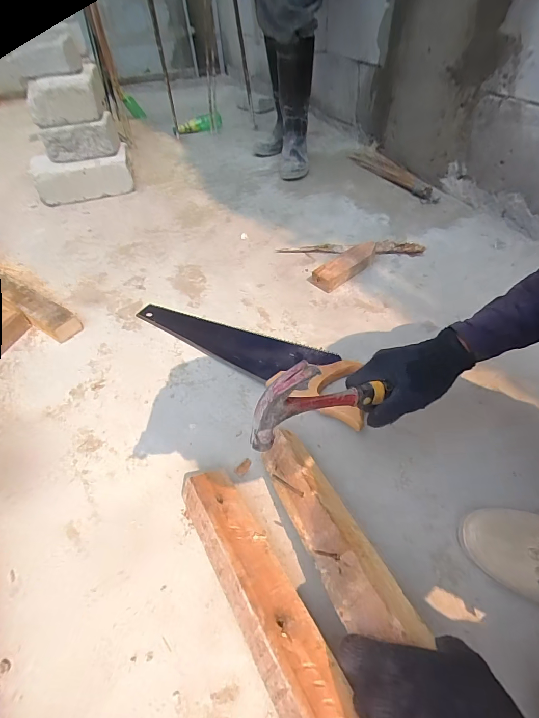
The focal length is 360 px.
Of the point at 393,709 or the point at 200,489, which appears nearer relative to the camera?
the point at 393,709

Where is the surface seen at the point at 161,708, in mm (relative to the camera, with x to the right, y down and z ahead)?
(-108, 348, 357)

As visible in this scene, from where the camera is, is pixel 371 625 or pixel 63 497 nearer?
pixel 371 625

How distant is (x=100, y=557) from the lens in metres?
0.460

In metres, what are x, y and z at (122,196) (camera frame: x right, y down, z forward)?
(-0.525, -0.579, 1.281)

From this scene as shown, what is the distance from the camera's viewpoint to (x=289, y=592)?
0.369 metres

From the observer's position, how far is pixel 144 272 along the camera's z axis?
0.924 metres

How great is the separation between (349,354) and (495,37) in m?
0.862

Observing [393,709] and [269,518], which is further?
[269,518]

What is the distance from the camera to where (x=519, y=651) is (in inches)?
14.67

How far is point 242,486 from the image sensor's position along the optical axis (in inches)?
19.91

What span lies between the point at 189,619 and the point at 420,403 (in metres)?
0.362

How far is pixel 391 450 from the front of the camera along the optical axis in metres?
0.535

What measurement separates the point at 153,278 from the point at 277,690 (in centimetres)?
82.3

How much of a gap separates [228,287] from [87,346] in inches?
12.92

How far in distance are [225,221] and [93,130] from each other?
1.832ft

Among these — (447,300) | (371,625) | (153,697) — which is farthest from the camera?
(447,300)

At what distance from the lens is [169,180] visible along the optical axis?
132.8 centimetres

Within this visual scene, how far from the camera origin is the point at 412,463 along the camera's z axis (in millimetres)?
522

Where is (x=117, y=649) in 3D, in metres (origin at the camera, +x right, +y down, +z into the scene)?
(-0.166, 0.316, 0.391)

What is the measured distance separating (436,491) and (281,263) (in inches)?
24.33

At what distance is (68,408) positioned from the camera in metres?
0.629

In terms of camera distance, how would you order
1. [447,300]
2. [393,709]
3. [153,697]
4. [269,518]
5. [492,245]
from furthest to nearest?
1. [492,245]
2. [447,300]
3. [269,518]
4. [153,697]
5. [393,709]
